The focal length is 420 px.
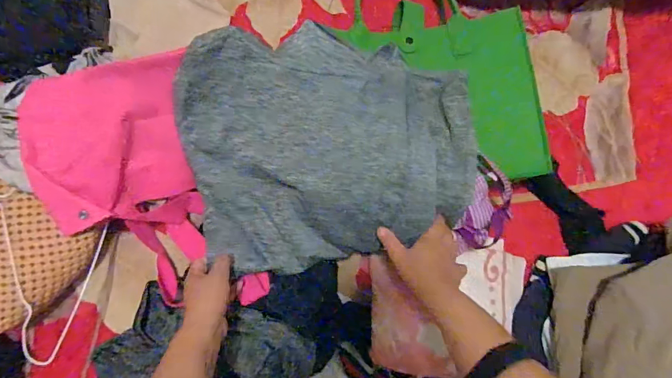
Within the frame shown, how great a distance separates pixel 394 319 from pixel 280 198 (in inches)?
9.55

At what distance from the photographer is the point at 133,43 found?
64.0 cm

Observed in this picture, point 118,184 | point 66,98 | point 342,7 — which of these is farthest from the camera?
point 342,7

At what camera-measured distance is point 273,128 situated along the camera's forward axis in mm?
588

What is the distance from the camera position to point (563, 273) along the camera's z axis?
61.6cm

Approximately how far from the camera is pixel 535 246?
27.49 inches

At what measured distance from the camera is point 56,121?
0.506 meters

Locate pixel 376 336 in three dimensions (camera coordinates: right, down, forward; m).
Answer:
(0.059, 0.215, 0.609)

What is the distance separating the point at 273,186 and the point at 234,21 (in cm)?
29.0

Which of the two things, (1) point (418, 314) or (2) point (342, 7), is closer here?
(1) point (418, 314)

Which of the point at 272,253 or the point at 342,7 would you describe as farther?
the point at 342,7

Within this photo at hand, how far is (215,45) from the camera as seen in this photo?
0.557 meters

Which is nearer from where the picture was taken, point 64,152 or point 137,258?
point 64,152

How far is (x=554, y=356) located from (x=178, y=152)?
2.023 feet

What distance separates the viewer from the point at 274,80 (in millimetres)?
581

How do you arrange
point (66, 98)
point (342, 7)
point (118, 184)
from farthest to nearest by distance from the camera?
point (342, 7), point (118, 184), point (66, 98)

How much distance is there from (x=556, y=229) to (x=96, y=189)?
0.697m

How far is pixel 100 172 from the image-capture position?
54.7cm

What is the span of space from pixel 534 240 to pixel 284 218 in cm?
42.4

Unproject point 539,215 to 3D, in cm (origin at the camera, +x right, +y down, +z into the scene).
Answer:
(34.0, 4.4, 69.4)

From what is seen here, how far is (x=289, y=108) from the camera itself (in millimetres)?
561

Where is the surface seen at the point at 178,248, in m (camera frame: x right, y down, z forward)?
(-0.240, 0.091, 0.633)

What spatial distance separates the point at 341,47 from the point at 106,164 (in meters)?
0.356
